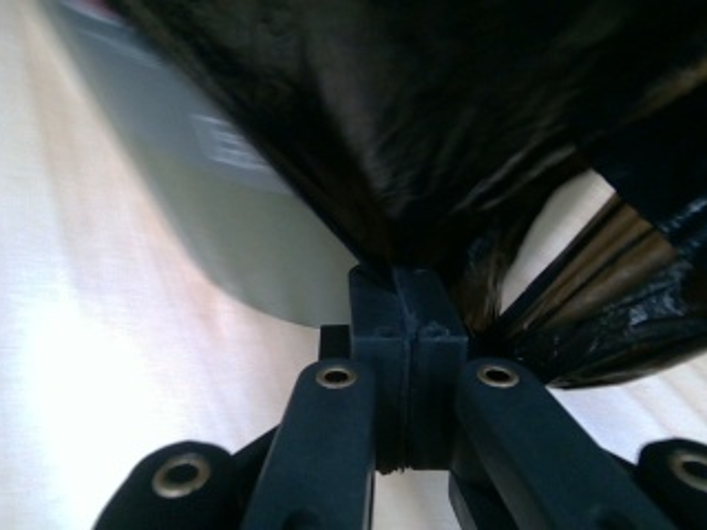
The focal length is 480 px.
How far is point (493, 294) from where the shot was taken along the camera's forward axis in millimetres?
94

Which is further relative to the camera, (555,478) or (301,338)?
(301,338)

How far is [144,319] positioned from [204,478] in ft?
0.377

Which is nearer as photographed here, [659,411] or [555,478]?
[555,478]

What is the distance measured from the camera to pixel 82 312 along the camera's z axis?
15.8 centimetres

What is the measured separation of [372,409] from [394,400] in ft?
0.053

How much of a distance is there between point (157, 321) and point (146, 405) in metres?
0.028

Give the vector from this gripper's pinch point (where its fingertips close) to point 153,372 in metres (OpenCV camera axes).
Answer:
(-0.070, 0.027, 0.035)

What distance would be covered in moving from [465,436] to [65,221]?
168 mm

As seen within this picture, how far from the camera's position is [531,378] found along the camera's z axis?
0.228ft

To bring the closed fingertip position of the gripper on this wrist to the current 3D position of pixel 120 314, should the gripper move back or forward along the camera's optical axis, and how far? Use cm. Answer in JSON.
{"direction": "forward", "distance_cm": 4.6}

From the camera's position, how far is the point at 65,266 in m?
0.168

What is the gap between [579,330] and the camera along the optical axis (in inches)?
3.21

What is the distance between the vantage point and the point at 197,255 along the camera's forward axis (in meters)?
0.160

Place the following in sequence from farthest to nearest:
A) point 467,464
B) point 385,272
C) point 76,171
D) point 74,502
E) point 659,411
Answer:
1. point 76,171
2. point 659,411
3. point 74,502
4. point 385,272
5. point 467,464

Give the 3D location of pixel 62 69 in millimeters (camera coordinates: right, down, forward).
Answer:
(-140, -95, 229)

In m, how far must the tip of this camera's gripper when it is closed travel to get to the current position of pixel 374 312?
0.029

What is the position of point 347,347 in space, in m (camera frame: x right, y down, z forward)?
(-0.001, 0.015, 0.089)

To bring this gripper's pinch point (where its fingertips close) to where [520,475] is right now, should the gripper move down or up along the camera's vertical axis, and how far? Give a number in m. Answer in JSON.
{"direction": "down", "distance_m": 0.017}

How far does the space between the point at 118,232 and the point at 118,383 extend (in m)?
0.059

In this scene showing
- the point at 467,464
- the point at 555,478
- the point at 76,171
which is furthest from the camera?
the point at 76,171

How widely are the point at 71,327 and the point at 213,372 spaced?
1.97 inches

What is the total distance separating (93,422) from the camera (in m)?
0.138

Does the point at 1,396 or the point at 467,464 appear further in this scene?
the point at 1,396

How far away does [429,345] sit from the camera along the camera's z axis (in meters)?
0.076

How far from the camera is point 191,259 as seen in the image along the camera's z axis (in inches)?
6.71

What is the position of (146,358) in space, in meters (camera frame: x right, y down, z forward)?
(-0.065, 0.029, 0.150)
